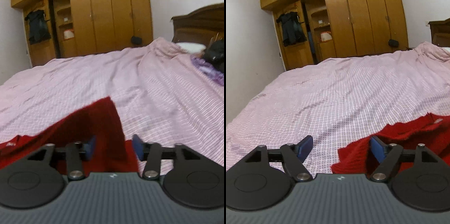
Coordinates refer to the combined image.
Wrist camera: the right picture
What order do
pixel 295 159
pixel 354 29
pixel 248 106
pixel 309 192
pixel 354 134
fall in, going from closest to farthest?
1. pixel 309 192
2. pixel 295 159
3. pixel 354 134
4. pixel 248 106
5. pixel 354 29

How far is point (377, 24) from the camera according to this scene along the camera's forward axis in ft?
6.645

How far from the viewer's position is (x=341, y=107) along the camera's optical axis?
1.479 ft

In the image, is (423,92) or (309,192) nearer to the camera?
(309,192)

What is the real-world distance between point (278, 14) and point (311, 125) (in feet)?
11.400

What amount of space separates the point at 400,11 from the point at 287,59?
2.902 meters

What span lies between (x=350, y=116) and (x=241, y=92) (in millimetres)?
1972

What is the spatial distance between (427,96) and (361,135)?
0.301 meters

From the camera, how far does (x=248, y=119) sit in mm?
523

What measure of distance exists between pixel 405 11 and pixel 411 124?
9.139ft

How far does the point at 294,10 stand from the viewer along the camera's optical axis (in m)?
2.193

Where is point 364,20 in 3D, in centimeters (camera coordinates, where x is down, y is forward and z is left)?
(-176.6, 201.3, -49.2)

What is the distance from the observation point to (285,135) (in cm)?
36.9

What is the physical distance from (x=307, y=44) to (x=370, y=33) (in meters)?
1.404

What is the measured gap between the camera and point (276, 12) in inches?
89.74

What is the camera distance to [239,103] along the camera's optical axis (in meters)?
1.522

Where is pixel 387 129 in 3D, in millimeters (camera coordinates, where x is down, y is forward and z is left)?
(44, 312, -126)

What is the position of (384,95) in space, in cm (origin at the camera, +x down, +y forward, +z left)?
(-6.5, 47.7, -18.1)

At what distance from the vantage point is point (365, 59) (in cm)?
108.5

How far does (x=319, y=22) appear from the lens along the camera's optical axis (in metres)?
2.458

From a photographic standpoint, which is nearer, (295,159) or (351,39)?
(295,159)

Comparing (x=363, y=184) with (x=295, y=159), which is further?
(x=295, y=159)

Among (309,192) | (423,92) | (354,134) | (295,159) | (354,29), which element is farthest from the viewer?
(354,29)
